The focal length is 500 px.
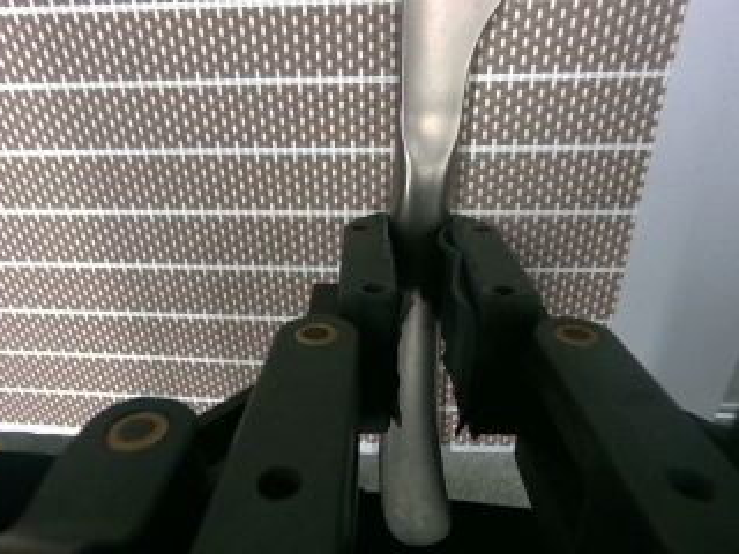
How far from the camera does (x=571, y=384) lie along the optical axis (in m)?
0.063

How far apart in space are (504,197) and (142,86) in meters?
0.077

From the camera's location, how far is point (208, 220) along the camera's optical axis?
0.369 feet

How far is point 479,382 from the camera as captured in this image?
80mm

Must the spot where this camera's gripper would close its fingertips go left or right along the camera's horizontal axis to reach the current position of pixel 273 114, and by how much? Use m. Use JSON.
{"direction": "left", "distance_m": 0.032}

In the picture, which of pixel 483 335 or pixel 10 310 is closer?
pixel 483 335

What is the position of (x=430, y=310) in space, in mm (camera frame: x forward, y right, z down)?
(105, 13, 7)

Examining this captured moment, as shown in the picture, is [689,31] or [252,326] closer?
[689,31]

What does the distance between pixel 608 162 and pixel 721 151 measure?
21 millimetres

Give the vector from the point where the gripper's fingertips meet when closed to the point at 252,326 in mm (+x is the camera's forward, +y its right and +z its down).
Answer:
(12, -42, 6)

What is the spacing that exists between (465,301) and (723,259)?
0.065 m

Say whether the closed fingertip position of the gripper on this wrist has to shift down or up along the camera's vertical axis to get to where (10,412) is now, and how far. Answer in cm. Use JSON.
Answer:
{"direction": "down", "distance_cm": 3.2}

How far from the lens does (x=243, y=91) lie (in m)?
0.099

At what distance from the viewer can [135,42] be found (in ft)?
0.316

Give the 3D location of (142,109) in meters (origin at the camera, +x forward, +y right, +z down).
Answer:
(0.102, -0.046, -0.034)

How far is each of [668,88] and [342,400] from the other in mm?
83

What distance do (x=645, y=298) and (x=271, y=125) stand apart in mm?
91

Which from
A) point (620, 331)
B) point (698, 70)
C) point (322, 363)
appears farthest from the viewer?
point (620, 331)

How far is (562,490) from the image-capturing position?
6.7 cm

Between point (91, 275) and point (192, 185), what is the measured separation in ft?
0.120

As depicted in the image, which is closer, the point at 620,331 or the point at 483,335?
the point at 483,335

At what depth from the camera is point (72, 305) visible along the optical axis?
0.125 metres

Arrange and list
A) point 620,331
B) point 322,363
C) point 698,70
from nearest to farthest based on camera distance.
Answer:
point 322,363 → point 698,70 → point 620,331

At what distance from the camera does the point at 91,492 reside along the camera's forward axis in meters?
0.050

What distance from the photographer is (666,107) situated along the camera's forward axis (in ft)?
0.303

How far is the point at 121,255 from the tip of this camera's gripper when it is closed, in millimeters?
72

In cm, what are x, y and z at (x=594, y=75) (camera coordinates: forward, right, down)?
(9.2, 4.2, -3.8)
